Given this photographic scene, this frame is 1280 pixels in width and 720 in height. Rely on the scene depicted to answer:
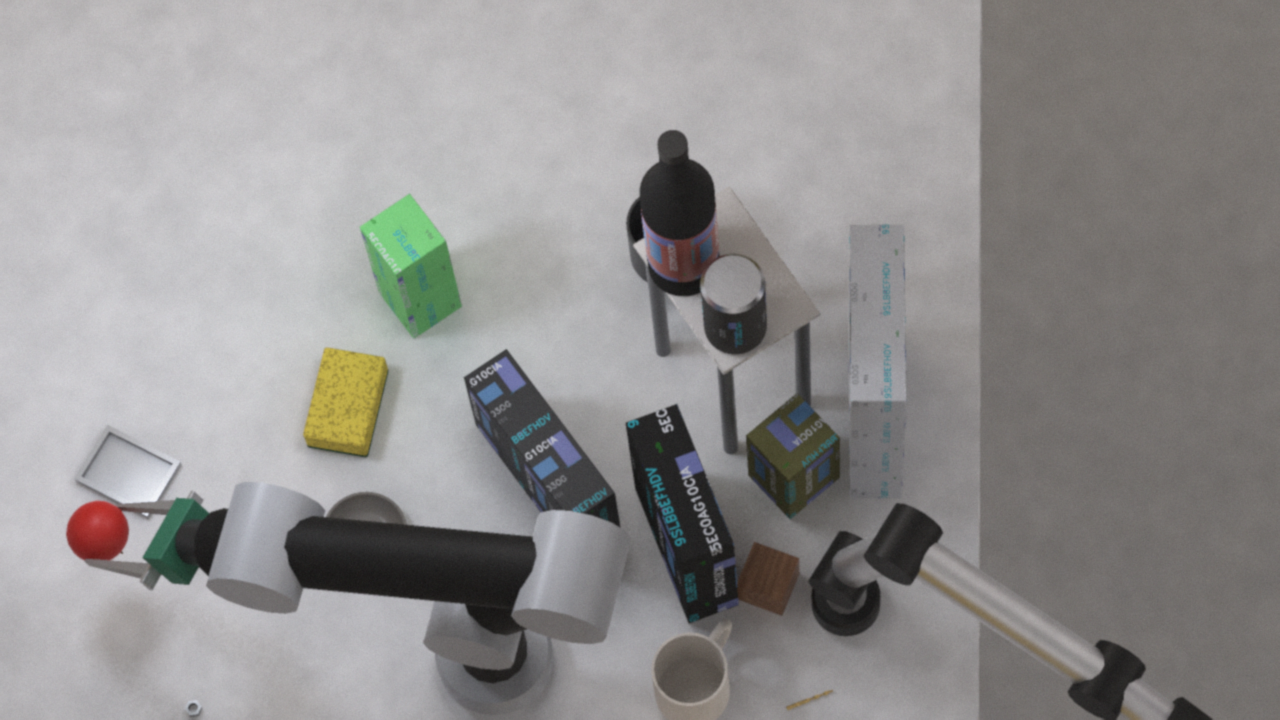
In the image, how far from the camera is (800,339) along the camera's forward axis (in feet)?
13.188

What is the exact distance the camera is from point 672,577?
13.506 feet

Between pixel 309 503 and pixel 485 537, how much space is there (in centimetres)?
19.0

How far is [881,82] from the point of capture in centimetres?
435.7

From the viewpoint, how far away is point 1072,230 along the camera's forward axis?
5.138 meters

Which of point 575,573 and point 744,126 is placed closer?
point 575,573

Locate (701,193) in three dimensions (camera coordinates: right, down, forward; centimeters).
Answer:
(6.1, -16.6, 377.8)

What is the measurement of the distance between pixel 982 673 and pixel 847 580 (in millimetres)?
992

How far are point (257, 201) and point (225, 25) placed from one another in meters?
0.231

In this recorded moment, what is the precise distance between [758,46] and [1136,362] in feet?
3.074

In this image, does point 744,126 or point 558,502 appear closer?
point 558,502

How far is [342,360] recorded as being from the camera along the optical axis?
13.851 feet

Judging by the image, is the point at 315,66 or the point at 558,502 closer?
the point at 558,502

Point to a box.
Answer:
(793, 456)

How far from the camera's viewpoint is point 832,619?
4.087 meters

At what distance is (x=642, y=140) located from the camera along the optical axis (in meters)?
4.345

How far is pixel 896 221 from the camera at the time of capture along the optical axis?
4.293m

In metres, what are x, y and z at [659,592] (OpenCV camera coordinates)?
(0.021, 0.255, 4.145)
